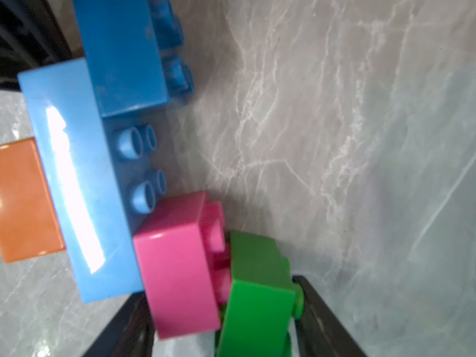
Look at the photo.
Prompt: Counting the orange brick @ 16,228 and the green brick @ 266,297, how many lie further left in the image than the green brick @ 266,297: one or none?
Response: one

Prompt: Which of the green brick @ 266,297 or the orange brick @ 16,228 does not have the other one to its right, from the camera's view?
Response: the green brick

